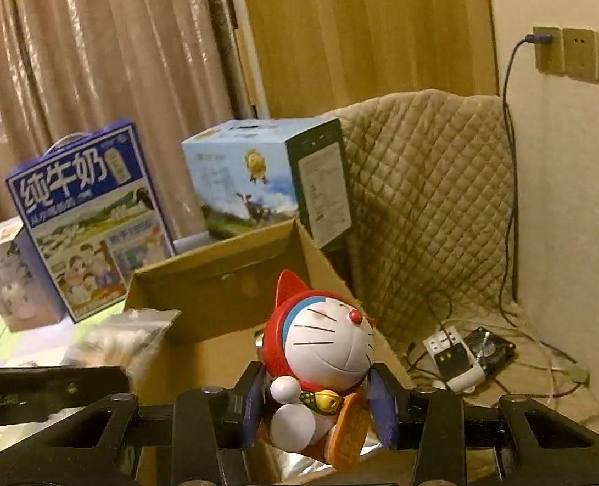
Q1. What is the true 3D distance from the surface at x=300, y=130 to the surface at x=276, y=157?
a: 5.5 cm
b: 3.0 cm
c: 1.6 cm
d: 0.9 cm
A1. a

Q2. What is the true 3D distance from the surface at x=598, y=280 to the surface at x=355, y=184?
a: 49.9 cm
b: 11.8 cm
c: 24.3 cm
A2. a

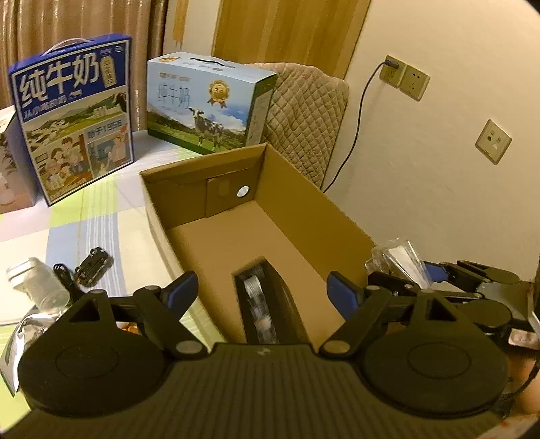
Q3. What is the true 3D distance from the surface at x=169, y=177 to the surface at x=398, y=40?
a: 76.5 cm
b: 462.0 cm
c: 139.3 cm
d: 253.7 cm
A3. a

Q4. What is the true 3D distance from the surface at x=421, y=166 to the surface at x=128, y=183?
a: 42.1 cm
b: 77.4 cm
A4. b

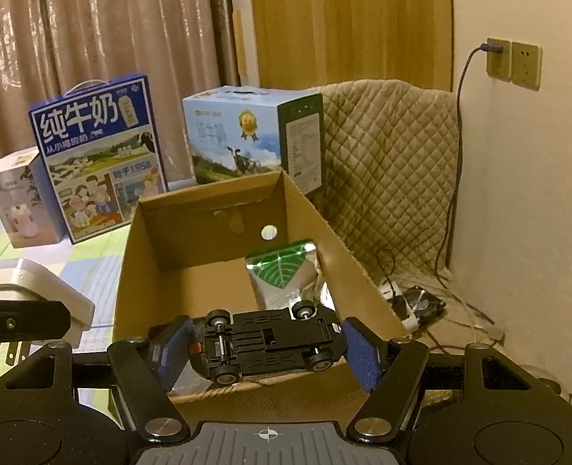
Q5. What is the true 3D distance from the surface at x=240, y=208 to the surface at x=476, y=134?
a: 14.7 cm
b: 62.4 cm
c: 30.3 cm
d: 128.4 cm
A5. b

Q6. What is the true 3D distance from the surface at x=520, y=212 to the surface at x=17, y=242?
a: 363.6 cm
b: 108.1 cm
c: 198.3 cm
A6. b

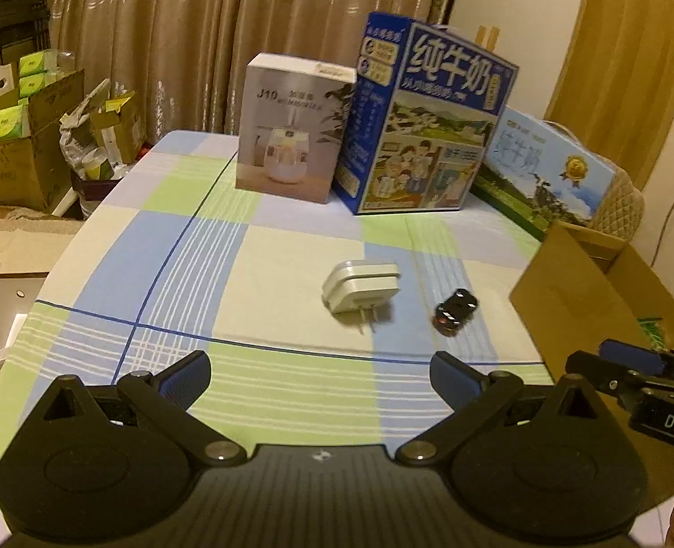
Q7. What is the true 3D distance from the surface at x=161, y=253 to the surface at x=116, y=181?
a: 115.0 cm
b: 68.8 cm
A7. b

Q8. What is the true 3D distance from the surface at x=479, y=63 to the surface at x=266, y=101?
a: 28.6 cm
b: 56.1 cm
c: 14.6 cm
A8. a

